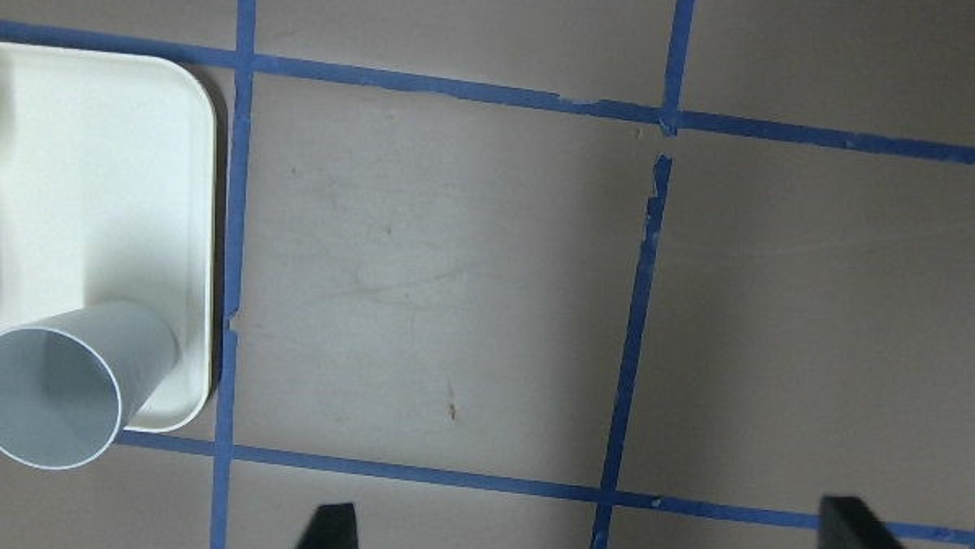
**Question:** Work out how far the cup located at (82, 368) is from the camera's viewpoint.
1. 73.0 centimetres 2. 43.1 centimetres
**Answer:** 2. 43.1 centimetres

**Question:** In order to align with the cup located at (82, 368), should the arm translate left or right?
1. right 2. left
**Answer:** 2. left

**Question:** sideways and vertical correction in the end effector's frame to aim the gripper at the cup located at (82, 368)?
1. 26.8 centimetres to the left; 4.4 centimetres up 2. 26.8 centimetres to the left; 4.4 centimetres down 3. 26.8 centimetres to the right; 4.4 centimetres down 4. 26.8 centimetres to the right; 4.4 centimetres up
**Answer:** 2. 26.8 centimetres to the left; 4.4 centimetres down

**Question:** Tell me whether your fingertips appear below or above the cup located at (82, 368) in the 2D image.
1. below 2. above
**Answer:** 1. below

